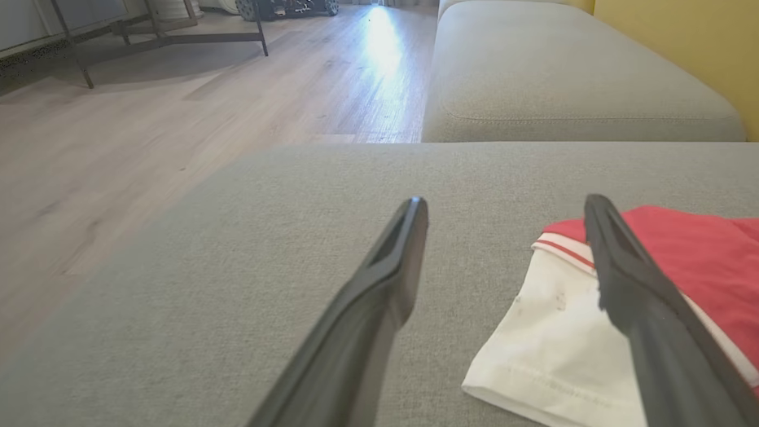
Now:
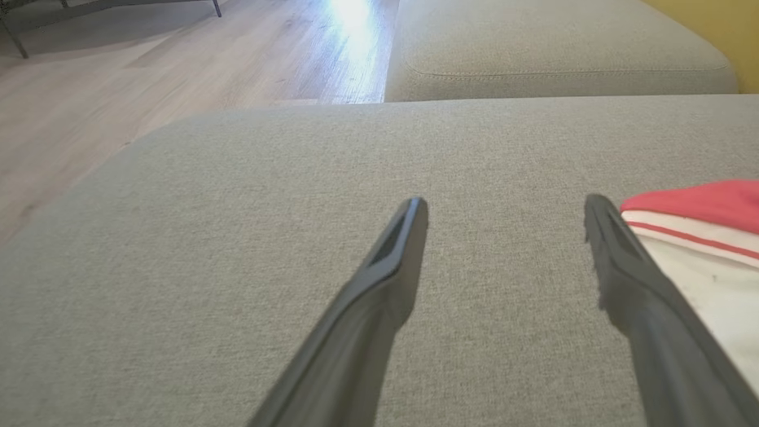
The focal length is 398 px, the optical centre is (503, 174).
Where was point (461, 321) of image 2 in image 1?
[498, 316]
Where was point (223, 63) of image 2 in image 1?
[269, 99]
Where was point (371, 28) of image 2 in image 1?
[404, 69]
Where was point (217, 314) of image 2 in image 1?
[312, 303]
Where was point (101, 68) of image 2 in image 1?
[159, 99]
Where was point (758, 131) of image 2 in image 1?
[750, 176]
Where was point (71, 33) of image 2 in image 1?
[132, 67]
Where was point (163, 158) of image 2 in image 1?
[252, 184]
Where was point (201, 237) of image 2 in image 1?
[293, 247]
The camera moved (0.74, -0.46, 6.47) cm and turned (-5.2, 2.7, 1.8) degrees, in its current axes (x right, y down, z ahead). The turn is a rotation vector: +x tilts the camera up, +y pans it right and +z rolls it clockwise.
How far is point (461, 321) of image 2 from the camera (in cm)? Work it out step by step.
Match in image 1: (498, 316)
Lens distortion: small
Without the rotation = (498, 316) rotated by (5.2, -2.7, -1.8) degrees = (483, 277)
Parallax in y = 277 - 321 = -44 px
Pixels from centre = 277 - 174 = 103 px
Depth = (focal length * move down - pixels from centre * move ahead) / parallax = (398 * (-0.46) - 103 * 6.47) / (-44) = (-183.08 - 666.41) / (-44) = -849.49 / (-44) = 19.3 cm
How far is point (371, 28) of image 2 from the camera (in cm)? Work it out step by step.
Match in image 1: (404, 69)
Lens distortion: small
Without the rotation = (404, 69) rotated by (5.2, -2.7, -1.8) degrees = (377, 31)
Parallax in x = 377 - 371 = 6 px, too small to triangulate
Depth: about 182.4 cm
